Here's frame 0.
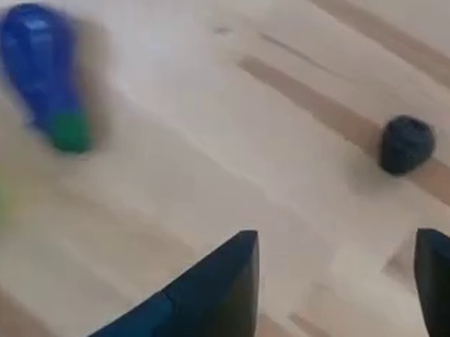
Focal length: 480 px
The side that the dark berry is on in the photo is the right.
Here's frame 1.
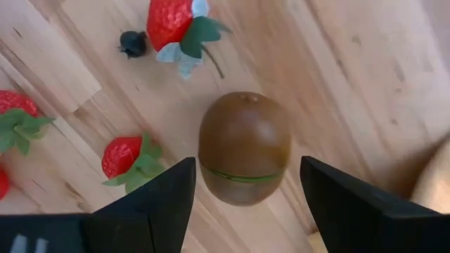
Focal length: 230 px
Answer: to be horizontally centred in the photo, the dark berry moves right.
